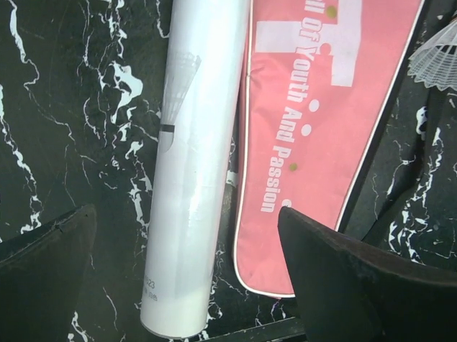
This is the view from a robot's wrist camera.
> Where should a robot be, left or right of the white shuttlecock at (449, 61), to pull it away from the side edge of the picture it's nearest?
left
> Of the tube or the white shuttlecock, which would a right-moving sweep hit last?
the white shuttlecock
